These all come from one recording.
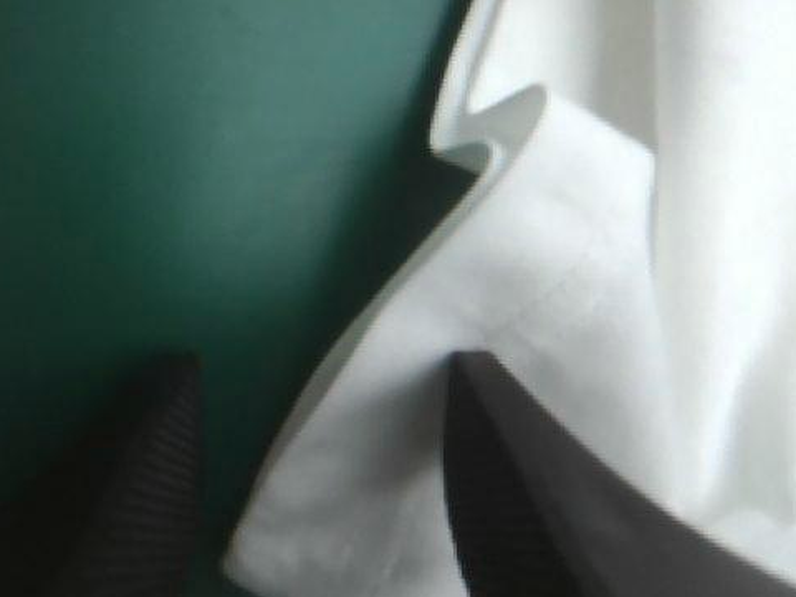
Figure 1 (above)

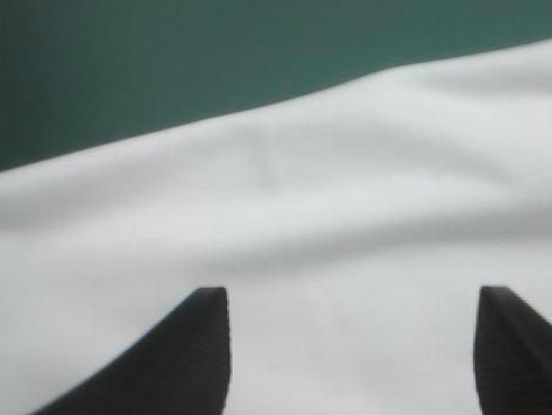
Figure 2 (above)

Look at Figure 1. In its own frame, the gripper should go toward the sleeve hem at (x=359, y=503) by 0.2 inches to the right and 0.5 inches down.
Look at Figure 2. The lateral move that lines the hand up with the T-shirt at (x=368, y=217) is 0.3 inches to the right.
